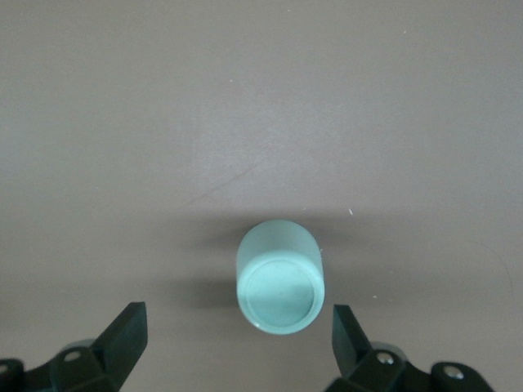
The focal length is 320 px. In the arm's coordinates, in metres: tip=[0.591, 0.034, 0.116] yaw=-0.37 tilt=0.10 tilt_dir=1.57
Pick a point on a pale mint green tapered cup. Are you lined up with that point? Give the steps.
Pale mint green tapered cup: at (280, 287)
Going straight down, the gripper lands at: (248, 289)
Offset right in the picture ≈ 0.020 m
Offset up in the picture ≈ 0.000 m
Picture right, in the arm's axes = (cos(yaw), sin(yaw)) = (cos(-0.37), sin(-0.37)) = (0.932, -0.362)
Picture up, in the arm's axes = (-sin(yaw), cos(yaw)) = (0.362, 0.932)
Move = offset right × picture right + offset up × picture up = 0.020 × (0.932, -0.362) + 0.000 × (0.362, 0.932) = (0.019, -0.007) m
Target = tip + move = (0.591, 0.034) + (0.019, -0.007) = (0.610, 0.027) m
Length of the move = √(0.019² + (-0.007)²) = 0.02025 m
Lined up (within 0.02 m)? 0.02025 ≥ 0.02, so no
